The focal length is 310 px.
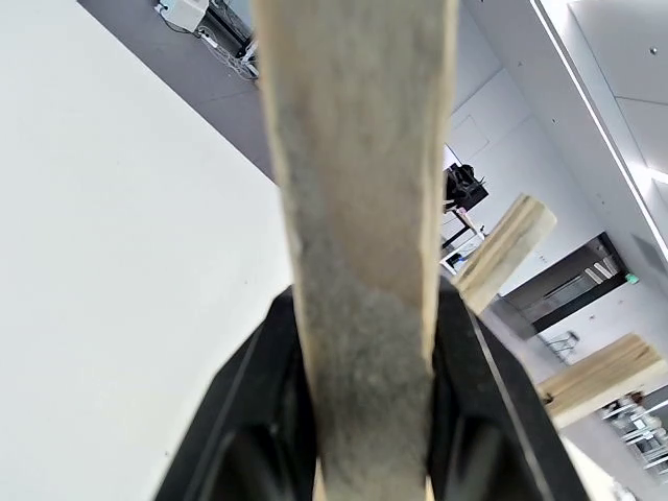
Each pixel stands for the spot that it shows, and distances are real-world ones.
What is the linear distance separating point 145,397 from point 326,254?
0.690 ft

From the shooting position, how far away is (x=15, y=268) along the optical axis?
0.615 feet

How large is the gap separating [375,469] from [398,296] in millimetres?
37

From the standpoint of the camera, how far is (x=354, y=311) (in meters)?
0.05

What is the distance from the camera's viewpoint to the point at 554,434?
52mm

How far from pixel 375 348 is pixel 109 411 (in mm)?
200

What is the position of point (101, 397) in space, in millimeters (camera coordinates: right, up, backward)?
(-142, -75, -182)

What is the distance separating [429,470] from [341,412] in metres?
0.02

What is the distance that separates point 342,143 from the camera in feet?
0.17

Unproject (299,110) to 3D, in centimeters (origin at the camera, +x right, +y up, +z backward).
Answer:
(-0.7, 2.4, -4.9)

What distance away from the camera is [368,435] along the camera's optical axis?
0.06 meters

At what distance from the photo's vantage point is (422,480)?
64 mm

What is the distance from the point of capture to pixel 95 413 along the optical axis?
17.5 cm

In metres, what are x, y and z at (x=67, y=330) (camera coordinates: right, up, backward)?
(-0.168, -0.038, -0.189)

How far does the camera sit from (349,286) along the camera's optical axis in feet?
0.18

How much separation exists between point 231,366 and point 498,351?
4.9 centimetres

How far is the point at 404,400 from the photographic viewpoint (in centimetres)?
5.8
